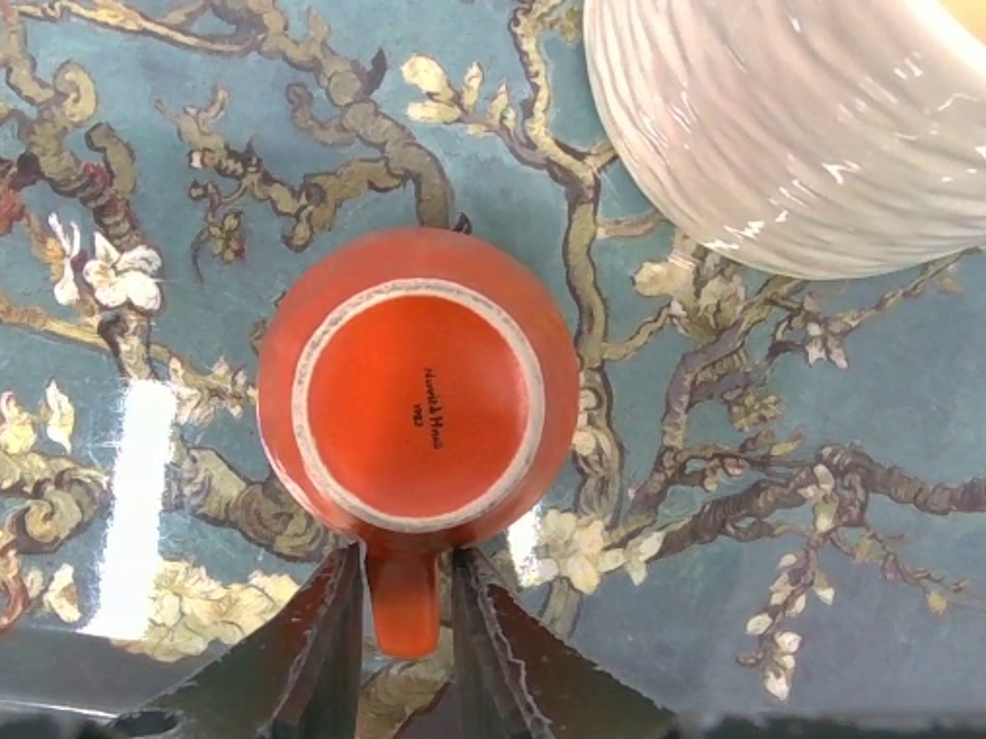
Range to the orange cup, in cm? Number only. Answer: 12.4
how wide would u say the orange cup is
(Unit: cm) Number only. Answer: 5.0
